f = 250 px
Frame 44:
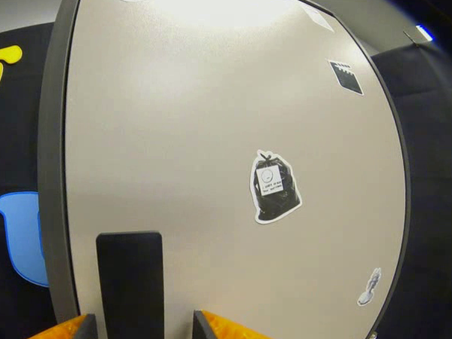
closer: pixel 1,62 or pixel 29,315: Pixel 29,315
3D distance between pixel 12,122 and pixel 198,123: 636 mm
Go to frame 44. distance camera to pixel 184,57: 162 mm
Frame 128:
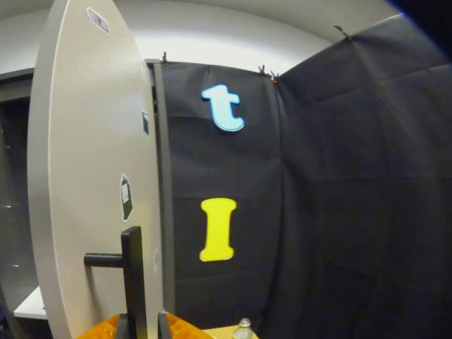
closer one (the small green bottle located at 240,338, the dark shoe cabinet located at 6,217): The dark shoe cabinet
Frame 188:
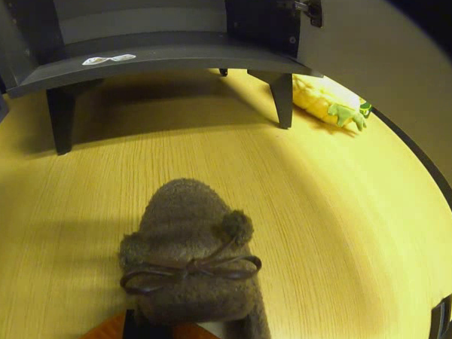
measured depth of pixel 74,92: 243 mm
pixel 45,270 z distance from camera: 152 mm
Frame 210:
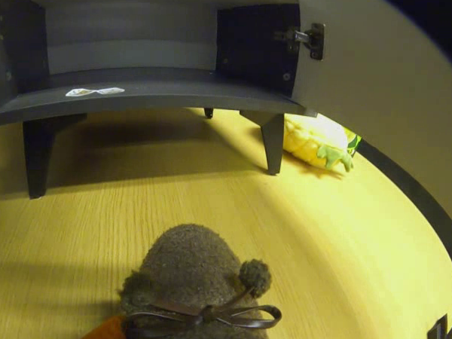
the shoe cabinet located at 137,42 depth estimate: 393 mm
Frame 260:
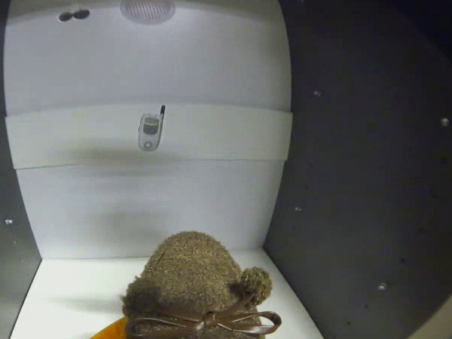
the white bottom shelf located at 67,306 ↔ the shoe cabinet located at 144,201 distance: 175 mm
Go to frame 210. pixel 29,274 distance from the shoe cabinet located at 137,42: 460 mm
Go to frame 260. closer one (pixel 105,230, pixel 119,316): Pixel 119,316
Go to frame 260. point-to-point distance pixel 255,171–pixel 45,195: 264 mm
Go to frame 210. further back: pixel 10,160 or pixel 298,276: Pixel 10,160
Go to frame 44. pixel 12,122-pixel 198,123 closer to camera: Pixel 198,123
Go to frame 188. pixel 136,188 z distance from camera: 243 mm
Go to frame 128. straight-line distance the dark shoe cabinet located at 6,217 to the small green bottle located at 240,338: 741 mm
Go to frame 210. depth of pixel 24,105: 157 mm
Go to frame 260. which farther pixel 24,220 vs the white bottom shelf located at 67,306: Pixel 24,220
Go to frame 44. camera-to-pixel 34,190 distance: 473 mm
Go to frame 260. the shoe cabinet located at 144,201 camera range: 281 mm
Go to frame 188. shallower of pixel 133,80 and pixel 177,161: Pixel 177,161
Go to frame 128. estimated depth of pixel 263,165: 1215 mm
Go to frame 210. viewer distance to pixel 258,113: 318 mm
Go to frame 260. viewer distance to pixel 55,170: 230 mm
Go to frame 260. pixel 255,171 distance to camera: 318 mm
